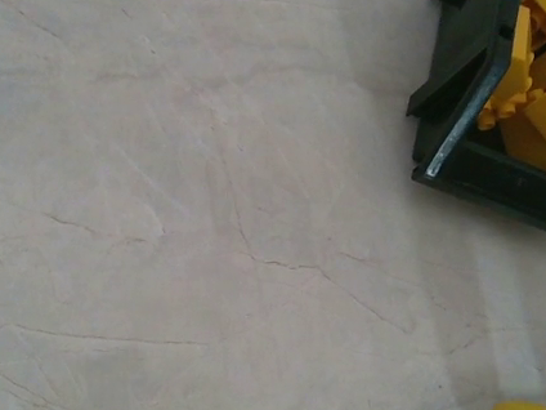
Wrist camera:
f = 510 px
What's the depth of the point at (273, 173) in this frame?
Approximately 10.9 inches.

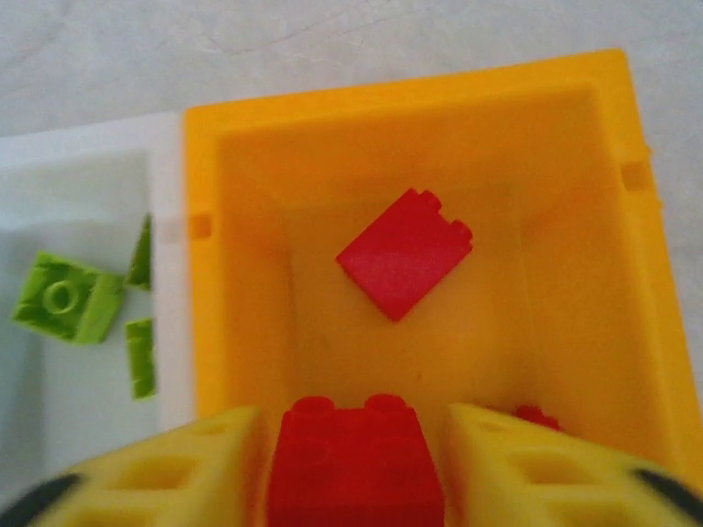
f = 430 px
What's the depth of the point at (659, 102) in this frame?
Approximately 7.2 inches.

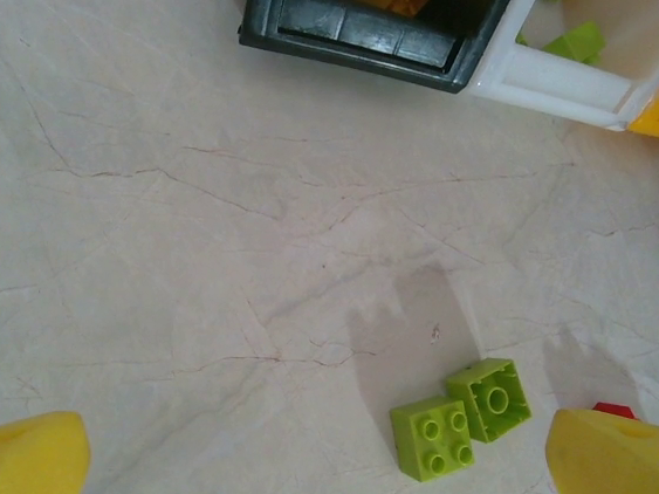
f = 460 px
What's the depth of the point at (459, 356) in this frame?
Approximately 9.9 inches.

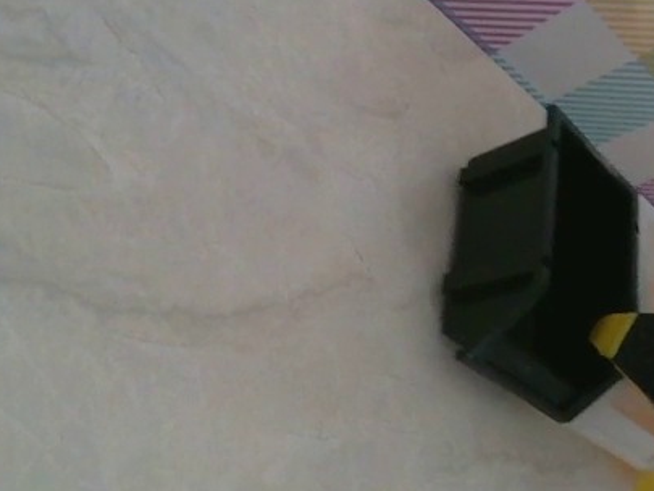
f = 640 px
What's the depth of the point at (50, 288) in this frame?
Approximately 10.5 inches.

